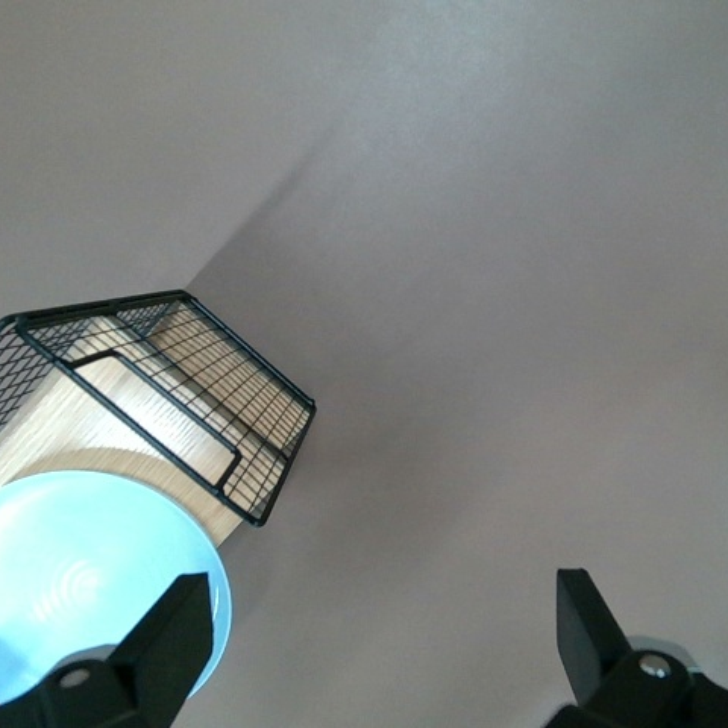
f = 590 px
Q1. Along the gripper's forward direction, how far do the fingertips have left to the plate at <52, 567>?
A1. Roughly 21.5 centimetres

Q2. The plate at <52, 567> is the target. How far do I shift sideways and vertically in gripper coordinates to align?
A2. Left by 23.3 centimetres, down by 10.0 centimetres

